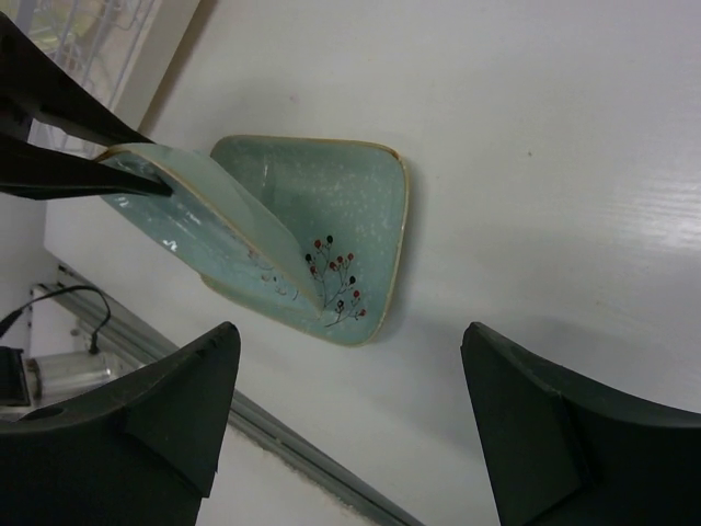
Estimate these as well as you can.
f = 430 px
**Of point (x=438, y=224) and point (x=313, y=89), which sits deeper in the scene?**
Comparing point (x=313, y=89) and point (x=438, y=224), the more distant object is point (x=313, y=89).

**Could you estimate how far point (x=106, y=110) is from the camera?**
The distance between the lens and point (x=106, y=110) is 8.7 in.

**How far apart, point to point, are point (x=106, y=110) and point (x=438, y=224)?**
The Euclidean distance from point (x=106, y=110) to point (x=438, y=224) measures 7.6 in.

